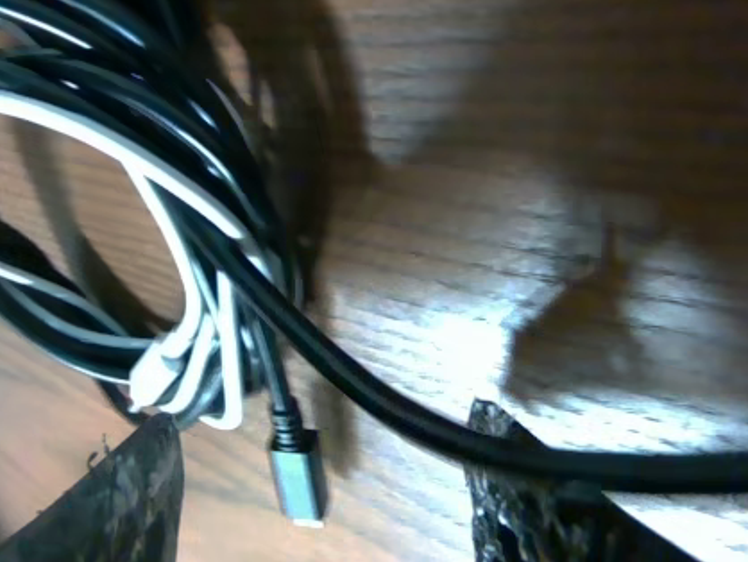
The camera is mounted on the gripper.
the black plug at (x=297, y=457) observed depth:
0.129 meters
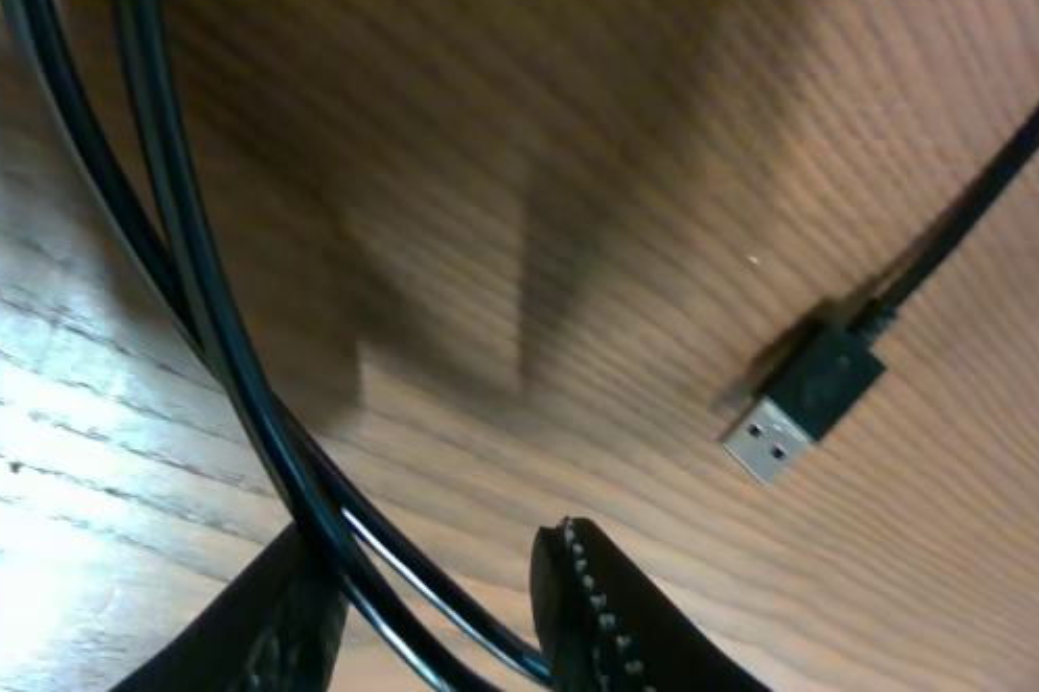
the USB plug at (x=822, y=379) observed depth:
0.132 meters
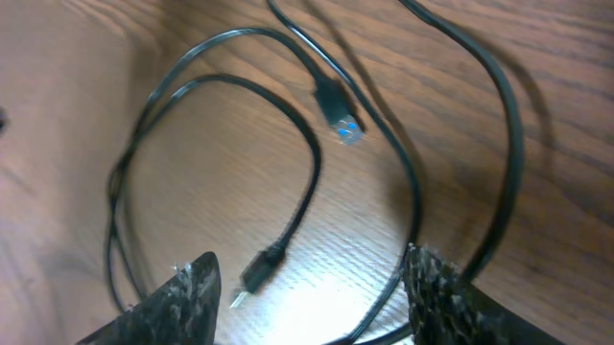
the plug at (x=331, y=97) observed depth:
0.182 meters
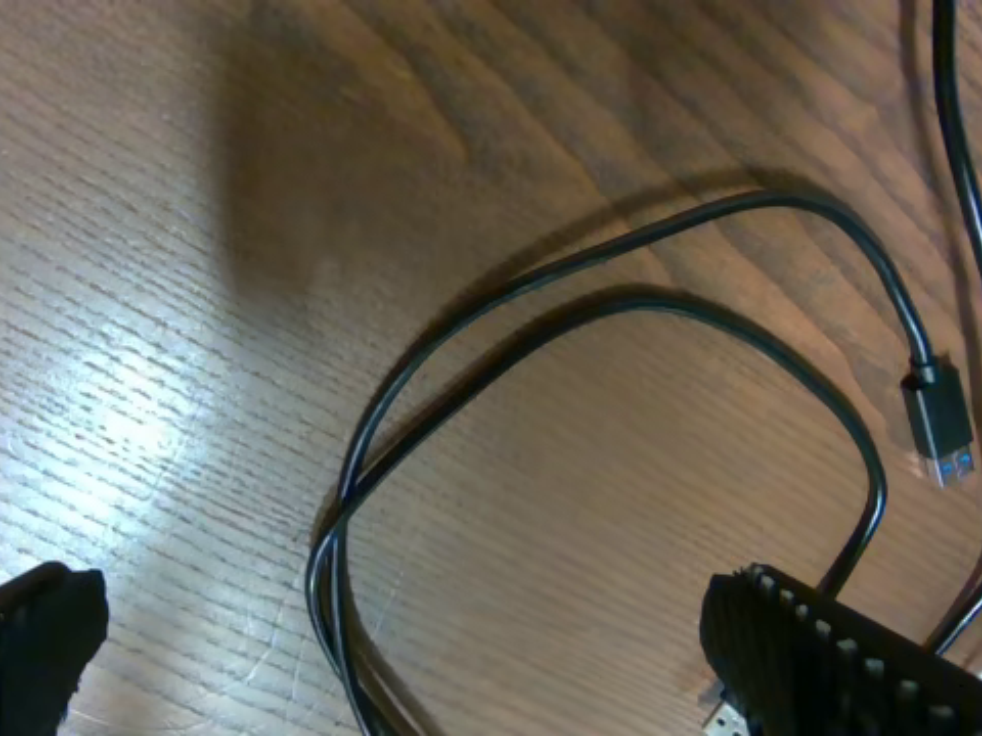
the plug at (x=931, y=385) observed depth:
0.200 meters
